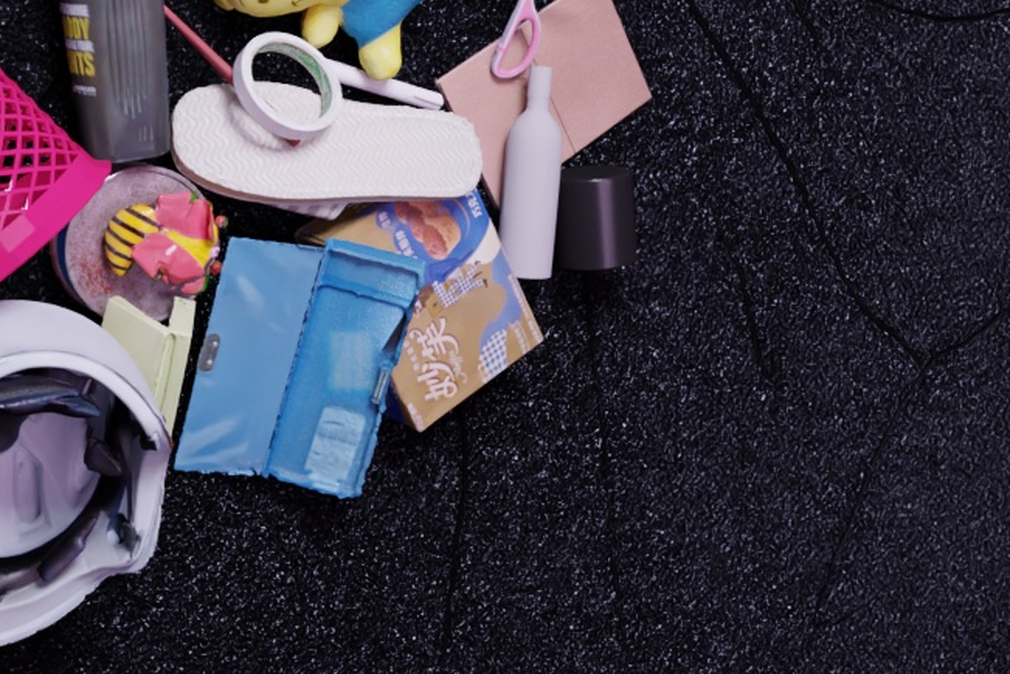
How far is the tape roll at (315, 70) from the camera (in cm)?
117.3
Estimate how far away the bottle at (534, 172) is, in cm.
133.2
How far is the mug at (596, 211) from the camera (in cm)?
138.1
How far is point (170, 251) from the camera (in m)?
1.115
